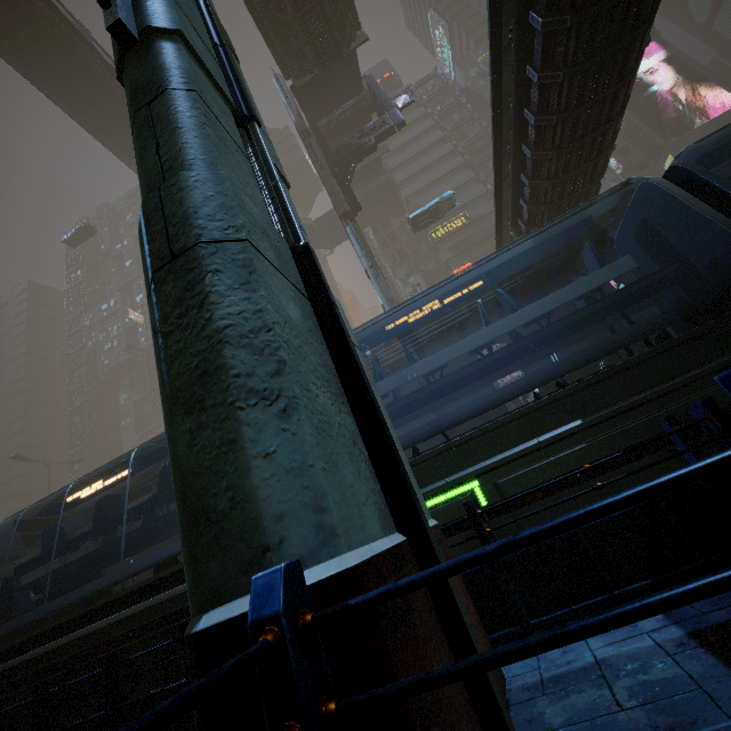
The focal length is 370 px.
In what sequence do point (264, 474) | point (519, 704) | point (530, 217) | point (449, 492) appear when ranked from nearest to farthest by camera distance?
point (264, 474)
point (519, 704)
point (449, 492)
point (530, 217)

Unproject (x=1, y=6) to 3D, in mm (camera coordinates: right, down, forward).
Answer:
(-24961, -24647, 25078)

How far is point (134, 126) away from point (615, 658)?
5.34m

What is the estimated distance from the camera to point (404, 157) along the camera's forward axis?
51.9 m

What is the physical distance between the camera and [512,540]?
79cm

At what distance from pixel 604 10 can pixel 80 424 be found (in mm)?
81647

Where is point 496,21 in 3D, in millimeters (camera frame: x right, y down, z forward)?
(3595, -9466, 10047)

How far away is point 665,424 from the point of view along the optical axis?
402 cm

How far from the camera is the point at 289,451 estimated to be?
1.55 metres

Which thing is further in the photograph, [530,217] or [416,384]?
[416,384]

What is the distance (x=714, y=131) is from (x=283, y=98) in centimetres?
4614

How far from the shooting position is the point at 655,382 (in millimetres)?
4648

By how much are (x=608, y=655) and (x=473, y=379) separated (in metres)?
4.22

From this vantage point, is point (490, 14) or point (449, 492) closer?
point (449, 492)

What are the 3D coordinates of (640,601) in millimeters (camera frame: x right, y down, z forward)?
(522, 448, 694)

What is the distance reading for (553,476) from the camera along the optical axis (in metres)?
4.69

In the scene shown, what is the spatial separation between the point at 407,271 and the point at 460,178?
13802 millimetres

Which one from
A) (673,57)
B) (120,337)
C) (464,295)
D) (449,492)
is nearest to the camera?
(449,492)

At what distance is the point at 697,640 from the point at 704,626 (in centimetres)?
19

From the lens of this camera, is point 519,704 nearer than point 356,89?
Yes

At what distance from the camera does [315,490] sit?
150 centimetres

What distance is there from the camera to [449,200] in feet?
101

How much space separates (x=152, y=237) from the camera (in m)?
2.20
